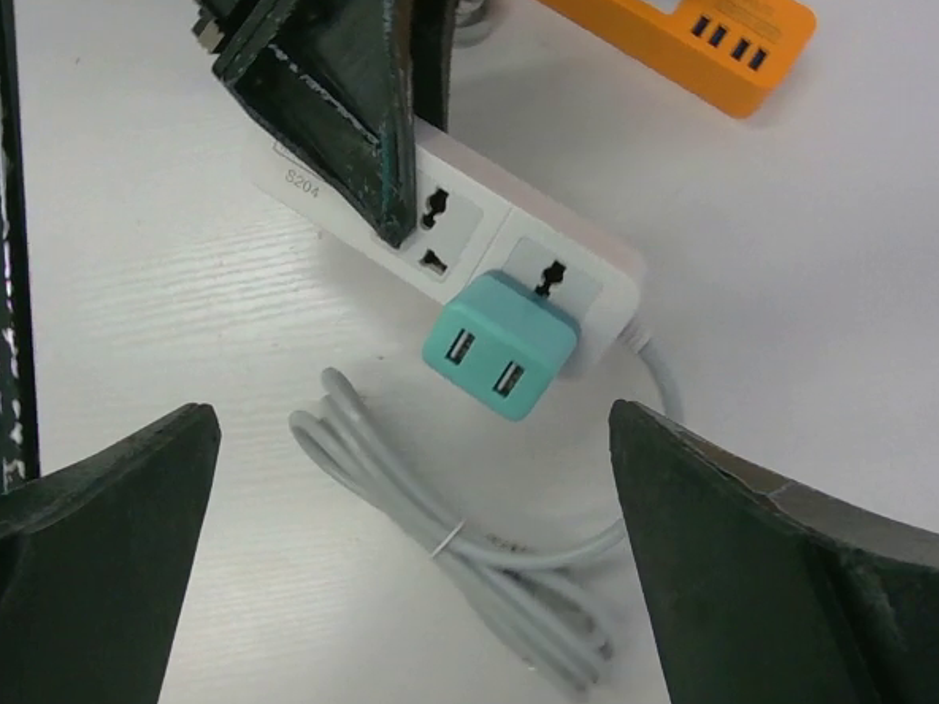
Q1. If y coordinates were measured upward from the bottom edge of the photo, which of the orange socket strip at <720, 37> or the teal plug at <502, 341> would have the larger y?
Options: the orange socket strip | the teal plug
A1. the orange socket strip

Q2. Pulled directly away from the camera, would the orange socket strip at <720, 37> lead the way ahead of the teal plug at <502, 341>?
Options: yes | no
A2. yes

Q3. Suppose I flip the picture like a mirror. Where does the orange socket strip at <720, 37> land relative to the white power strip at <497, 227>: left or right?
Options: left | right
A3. left

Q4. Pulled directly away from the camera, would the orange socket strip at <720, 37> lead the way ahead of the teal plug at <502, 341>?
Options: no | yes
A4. yes

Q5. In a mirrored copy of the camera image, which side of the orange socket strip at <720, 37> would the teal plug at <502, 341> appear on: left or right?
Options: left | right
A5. right

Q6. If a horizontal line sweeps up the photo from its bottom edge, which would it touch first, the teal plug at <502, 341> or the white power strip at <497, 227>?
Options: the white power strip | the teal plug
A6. the teal plug

